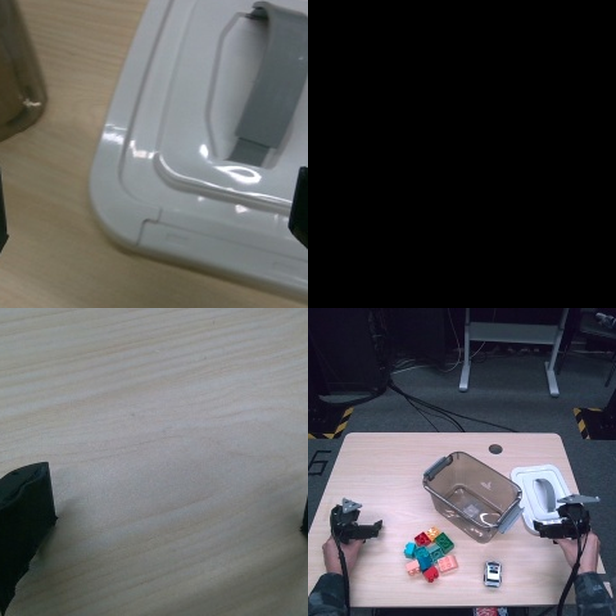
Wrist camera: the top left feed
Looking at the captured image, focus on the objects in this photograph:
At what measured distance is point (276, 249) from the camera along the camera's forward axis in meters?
0.15

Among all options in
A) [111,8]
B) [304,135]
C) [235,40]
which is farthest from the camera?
[111,8]

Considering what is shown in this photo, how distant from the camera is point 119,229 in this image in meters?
0.15

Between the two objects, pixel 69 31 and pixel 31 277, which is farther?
pixel 69 31

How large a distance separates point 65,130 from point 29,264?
0.09m

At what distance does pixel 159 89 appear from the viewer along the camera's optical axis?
19.8cm

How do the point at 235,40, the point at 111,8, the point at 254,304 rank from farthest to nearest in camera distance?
the point at 111,8
the point at 235,40
the point at 254,304

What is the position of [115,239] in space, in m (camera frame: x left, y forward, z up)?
(0.021, 0.158, -0.047)

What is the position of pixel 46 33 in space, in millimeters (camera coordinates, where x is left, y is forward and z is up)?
(88, 232, 99)

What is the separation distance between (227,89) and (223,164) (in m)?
0.05

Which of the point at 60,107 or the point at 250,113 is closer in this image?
the point at 250,113

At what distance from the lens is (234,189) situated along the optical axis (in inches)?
6.55

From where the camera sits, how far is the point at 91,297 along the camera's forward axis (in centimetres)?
14.9

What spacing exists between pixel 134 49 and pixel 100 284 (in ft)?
0.52

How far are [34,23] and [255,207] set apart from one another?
220 mm

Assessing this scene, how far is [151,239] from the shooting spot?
0.15 metres

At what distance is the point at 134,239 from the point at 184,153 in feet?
0.19

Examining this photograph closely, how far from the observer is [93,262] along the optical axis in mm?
157

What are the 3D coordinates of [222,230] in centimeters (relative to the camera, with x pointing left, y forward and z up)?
(-3.5, 15.9, -4.0)

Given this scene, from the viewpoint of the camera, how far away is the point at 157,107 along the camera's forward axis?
7.57 inches

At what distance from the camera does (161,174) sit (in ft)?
0.56

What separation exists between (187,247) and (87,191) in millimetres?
66

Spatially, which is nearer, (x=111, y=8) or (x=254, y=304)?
(x=254, y=304)
